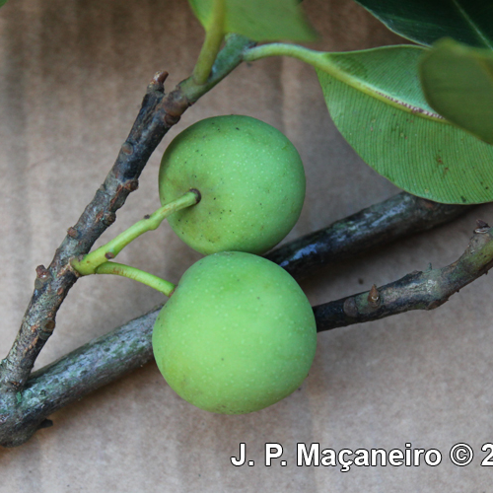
> How far back from the lens is the fruit stem attachment at (x=133, y=234) (inches)?
4.9 inches
> How far back from the lens is the green fruit at (x=235, y=334) (inches)?
4.6 inches
> How far back from the lens is the surface at (x=465, y=375) (inches)?
6.2 inches
